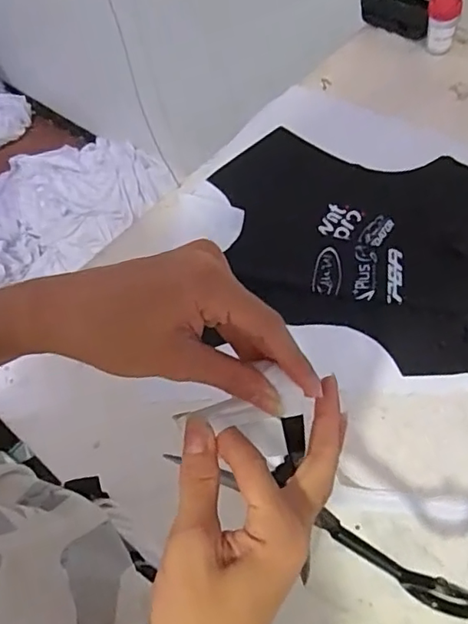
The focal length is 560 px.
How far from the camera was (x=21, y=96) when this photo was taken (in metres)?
2.245

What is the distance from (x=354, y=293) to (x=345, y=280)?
2.0 cm

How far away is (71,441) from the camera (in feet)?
1.817

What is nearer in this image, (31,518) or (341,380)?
(31,518)

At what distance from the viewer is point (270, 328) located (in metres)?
0.273

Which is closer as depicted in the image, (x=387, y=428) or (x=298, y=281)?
(x=387, y=428)

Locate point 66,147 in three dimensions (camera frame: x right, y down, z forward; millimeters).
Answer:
(-618, -607, 2127)

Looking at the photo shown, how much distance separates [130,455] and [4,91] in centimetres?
218.3

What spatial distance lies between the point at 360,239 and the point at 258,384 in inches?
15.60

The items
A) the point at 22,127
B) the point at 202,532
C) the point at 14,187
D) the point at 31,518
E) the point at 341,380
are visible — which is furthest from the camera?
the point at 22,127

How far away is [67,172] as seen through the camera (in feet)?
6.478

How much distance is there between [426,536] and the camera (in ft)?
1.509

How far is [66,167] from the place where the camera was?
1.991 metres

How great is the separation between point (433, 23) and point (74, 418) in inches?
28.91

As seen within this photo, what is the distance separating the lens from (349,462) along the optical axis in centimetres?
49.9

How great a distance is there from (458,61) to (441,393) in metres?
0.541

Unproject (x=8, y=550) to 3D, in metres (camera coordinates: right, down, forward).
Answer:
(-0.110, 0.117, 0.276)

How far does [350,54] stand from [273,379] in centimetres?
72.2

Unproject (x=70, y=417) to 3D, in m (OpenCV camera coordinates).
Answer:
(-0.164, 0.108, 0.572)

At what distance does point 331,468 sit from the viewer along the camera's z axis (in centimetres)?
29.7

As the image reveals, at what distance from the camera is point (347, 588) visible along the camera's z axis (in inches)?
17.66

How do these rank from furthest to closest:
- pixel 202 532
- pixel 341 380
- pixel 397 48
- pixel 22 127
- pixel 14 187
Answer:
pixel 22 127 > pixel 14 187 > pixel 397 48 > pixel 341 380 > pixel 202 532

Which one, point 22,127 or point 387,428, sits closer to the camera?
point 387,428
